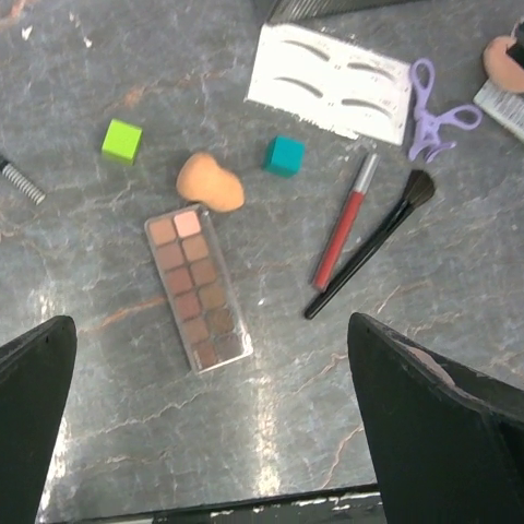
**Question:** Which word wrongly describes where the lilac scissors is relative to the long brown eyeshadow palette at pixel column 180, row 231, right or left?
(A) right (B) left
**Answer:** B

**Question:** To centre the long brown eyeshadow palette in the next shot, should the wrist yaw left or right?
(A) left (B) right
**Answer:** A

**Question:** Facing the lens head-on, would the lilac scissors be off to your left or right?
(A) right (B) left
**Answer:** B

